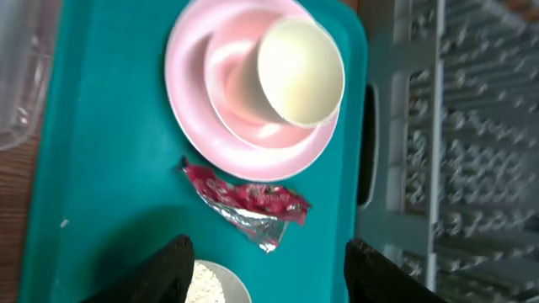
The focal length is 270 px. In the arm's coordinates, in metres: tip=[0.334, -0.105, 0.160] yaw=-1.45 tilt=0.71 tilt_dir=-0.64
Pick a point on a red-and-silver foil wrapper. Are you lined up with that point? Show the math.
Red-and-silver foil wrapper: at (258, 206)
Spot straight below the gripper: (172, 196)
Gap right in the image ≈ 0.074 m
Gap up in the image ≈ -0.012 m
Image right, in the arm's axes = (cos(yaw), sin(yaw)) = (cos(-1.45), sin(-1.45)) = (0.121, -0.993)
Image up, in the arm's axes = (-sin(yaw), cos(yaw)) = (0.993, 0.121)
Move = gap right × image right + gap up × image up = 0.074 × (0.121, -0.993) + (-0.012) × (0.993, 0.121) = (-0.003, -0.075) m
New position = tip + move = (0.334, -0.105) + (-0.003, -0.075) = (0.331, -0.180) m
Length of the move = √((-0.003)² + (-0.075)²) = 0.075 m
Lined up (within 0.02 m)? 0.075 ≥ 0.02, so no
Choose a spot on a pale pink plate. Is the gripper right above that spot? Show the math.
Pale pink plate: at (257, 164)
Spot straight below the gripper: (172, 196)
Gap right in the image ≈ 0.073 m
Gap up in the image ≈ 0.027 m
Image right, in the arm's axes = (cos(yaw), sin(yaw)) = (cos(-1.45), sin(-1.45)) = (0.121, -0.993)
Image up, in the arm's axes = (-sin(yaw), cos(yaw)) = (0.993, 0.121)
Move = gap right × image right + gap up × image up = 0.073 × (0.121, -0.993) + 0.027 × (0.993, 0.121) = (0.036, -0.069) m
New position = tip + move = (0.334, -0.105) + (0.036, -0.069) = (0.370, -0.174) m
Length of the move = √(0.036² + (-0.069)²) = 0.078 m
Lined up (within 0.02 m)? 0.078 ≥ 0.02, so no
